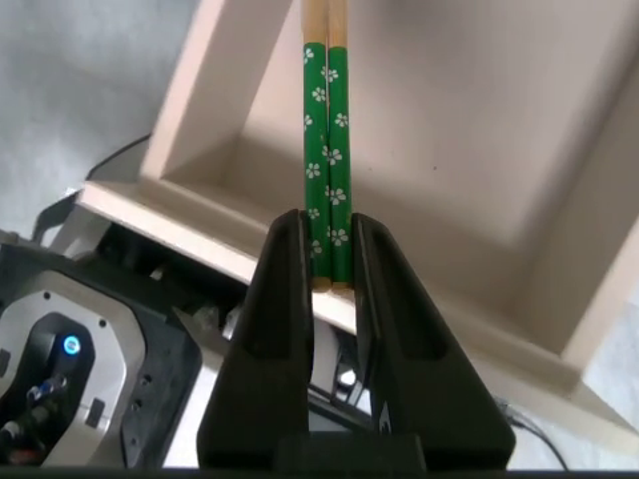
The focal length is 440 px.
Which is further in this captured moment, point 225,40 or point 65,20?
point 65,20

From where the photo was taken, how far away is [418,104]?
1.380 feet

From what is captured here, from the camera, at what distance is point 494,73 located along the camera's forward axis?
40.5 cm

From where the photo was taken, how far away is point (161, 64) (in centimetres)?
82.4

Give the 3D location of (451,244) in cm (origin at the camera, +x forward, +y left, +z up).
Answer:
(43.5, -12.9, -0.4)

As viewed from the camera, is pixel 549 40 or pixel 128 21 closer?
pixel 549 40

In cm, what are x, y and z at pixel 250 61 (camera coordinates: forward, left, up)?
(39.5, 6.3, 16.3)

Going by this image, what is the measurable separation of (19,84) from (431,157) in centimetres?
90.9

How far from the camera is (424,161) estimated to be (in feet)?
1.404

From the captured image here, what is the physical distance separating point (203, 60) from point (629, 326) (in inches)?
32.02

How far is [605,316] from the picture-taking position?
0.289 m

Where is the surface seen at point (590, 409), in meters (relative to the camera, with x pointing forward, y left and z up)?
(0.268, -0.162, -0.102)

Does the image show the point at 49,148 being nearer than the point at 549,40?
No

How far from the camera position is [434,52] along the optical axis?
0.411 meters

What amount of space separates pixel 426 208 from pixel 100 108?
730 mm

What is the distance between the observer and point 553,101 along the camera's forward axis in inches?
15.76

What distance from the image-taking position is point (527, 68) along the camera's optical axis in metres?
0.400

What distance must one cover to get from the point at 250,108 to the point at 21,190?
762 millimetres

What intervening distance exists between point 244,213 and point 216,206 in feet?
0.079

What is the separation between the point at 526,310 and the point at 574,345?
9.7 cm

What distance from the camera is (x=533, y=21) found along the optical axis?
0.393m
